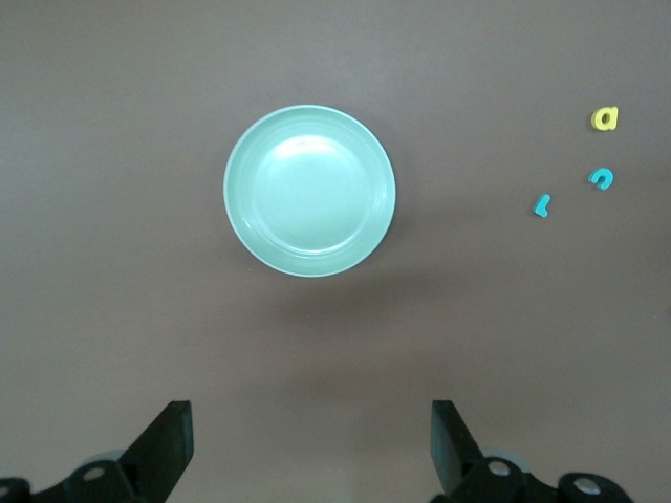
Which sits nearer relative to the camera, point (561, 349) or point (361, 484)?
point (561, 349)

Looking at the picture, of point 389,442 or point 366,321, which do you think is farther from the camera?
point 389,442

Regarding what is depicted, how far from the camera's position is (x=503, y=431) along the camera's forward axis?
0.569 m

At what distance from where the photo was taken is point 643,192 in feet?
1.596

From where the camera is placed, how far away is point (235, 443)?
0.579m

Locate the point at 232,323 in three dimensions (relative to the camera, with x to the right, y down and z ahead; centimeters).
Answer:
(-14.0, 8.8, 53.3)

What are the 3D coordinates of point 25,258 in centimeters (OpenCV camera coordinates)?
(-39.9, 0.3, 51.3)

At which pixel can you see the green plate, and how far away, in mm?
[309, 191], 481 mm

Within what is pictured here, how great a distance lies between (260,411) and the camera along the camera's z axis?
0.565m

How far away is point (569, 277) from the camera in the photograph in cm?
51.3

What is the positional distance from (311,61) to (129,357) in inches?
17.62

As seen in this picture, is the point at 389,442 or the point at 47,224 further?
the point at 389,442

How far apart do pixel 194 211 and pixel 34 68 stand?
23.4cm

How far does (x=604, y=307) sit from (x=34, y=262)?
0.736m

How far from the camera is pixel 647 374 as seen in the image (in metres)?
0.545

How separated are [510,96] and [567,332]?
0.310 meters

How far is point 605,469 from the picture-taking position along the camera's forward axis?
585 mm

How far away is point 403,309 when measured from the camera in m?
0.525
